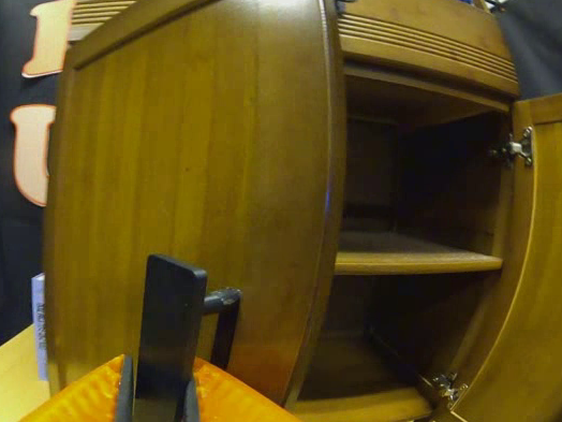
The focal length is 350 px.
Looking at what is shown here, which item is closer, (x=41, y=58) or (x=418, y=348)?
(x=418, y=348)

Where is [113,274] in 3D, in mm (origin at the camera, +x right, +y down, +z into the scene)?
(-116, 54, 220)

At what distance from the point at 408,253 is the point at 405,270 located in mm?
76

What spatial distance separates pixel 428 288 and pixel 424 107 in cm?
34.2

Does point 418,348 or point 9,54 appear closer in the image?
point 418,348

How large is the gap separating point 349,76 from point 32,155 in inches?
33.12

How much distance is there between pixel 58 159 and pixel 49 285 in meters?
0.15

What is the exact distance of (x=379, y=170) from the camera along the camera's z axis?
0.72 meters

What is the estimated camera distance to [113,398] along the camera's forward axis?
10.0 centimetres

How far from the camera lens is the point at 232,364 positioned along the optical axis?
0.532 feet

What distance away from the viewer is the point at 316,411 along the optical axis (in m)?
0.44

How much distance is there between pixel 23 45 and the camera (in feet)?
2.28

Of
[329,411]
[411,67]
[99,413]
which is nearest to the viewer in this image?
[99,413]

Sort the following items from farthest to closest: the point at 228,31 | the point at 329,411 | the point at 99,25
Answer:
the point at 329,411 → the point at 99,25 → the point at 228,31

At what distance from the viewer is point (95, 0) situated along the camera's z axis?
10.71 inches

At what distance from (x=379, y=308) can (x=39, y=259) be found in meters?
0.93

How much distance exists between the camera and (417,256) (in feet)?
1.43

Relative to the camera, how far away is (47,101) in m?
0.73

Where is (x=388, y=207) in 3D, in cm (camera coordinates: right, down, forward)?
(23.9, -0.5, 72.9)

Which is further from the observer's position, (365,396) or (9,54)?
(9,54)

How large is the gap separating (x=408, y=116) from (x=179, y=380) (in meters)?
0.58

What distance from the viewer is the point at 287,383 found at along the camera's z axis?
0.479ft

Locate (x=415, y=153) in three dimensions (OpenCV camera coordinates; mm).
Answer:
(278, -120, 648)
